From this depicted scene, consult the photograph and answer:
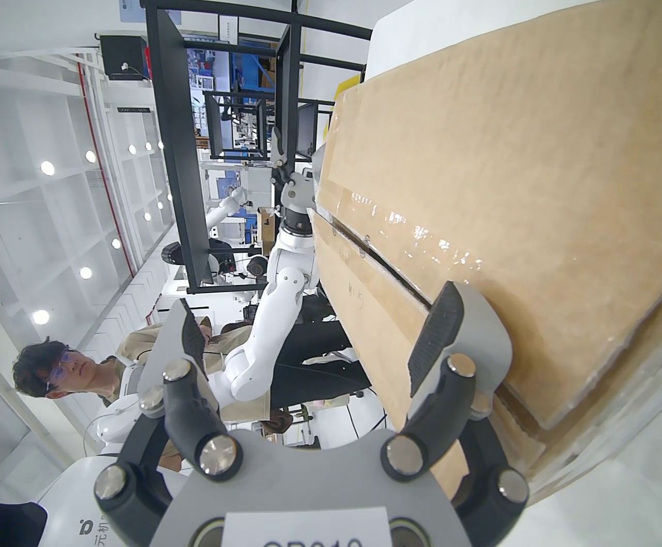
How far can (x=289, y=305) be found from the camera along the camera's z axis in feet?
1.61

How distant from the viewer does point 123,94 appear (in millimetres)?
3747

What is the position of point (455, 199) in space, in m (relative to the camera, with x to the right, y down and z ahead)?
(0.057, -0.032, 0.108)

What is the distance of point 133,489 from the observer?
0.06 m

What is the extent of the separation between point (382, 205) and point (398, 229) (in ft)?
0.09

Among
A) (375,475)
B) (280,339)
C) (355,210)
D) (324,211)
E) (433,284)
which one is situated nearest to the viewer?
(375,475)

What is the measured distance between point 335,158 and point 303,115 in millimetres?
1712

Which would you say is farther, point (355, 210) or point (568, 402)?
point (355, 210)

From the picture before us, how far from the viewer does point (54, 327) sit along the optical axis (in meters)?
3.31

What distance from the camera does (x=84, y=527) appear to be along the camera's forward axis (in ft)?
0.98

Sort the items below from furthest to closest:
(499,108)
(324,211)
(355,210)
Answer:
(324,211), (355,210), (499,108)

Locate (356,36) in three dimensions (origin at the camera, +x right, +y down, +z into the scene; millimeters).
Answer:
(82, -643, 635)

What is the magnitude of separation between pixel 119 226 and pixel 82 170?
1.07 m

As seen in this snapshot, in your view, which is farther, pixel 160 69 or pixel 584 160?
pixel 160 69

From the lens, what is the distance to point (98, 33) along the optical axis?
8.446ft

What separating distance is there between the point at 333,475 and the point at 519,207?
95 mm

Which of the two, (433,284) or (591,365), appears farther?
(433,284)

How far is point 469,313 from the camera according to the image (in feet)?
0.28

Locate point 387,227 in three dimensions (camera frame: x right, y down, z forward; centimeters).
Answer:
(4.0, -2.9, 16.1)

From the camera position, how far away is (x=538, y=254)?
77 mm

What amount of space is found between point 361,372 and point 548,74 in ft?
3.53

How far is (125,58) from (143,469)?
4.56 meters

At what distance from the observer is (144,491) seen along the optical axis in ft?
0.20
